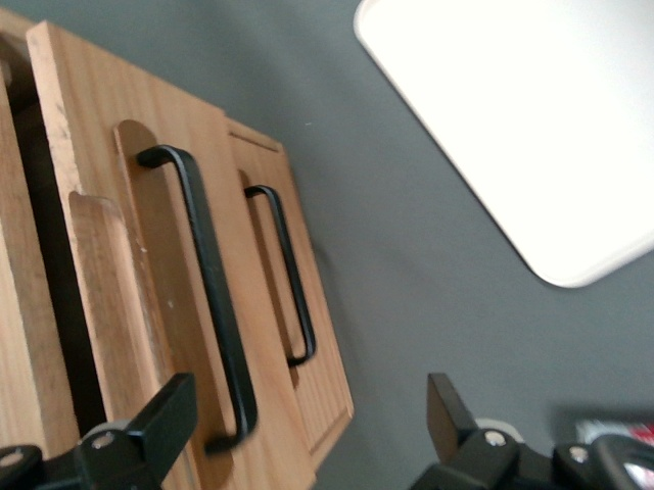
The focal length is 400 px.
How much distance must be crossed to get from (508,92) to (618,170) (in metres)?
0.13

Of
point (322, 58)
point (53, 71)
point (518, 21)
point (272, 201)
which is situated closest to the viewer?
point (53, 71)

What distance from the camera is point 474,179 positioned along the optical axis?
42.3 centimetres

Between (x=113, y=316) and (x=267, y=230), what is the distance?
19.9 cm

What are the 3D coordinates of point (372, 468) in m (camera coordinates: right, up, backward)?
(0.051, -0.276, -0.484)

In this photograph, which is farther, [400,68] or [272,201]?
[400,68]

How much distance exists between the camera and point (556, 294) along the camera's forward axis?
40.3 cm

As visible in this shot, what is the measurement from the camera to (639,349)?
1.242 feet

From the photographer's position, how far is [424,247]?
44.9 centimetres

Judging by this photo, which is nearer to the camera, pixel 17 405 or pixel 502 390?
pixel 17 405

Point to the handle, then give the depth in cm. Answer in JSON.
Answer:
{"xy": [218, 288], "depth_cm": 22.9}

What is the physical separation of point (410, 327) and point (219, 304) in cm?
28.7

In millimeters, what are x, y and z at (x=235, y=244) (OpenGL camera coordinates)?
(-72, 1, -296)

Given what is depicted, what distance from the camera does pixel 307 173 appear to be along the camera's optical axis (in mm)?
495

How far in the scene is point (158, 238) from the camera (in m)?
0.23

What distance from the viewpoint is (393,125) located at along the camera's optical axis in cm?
45.4

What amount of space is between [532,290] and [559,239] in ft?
0.19

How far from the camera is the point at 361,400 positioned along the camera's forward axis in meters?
0.49
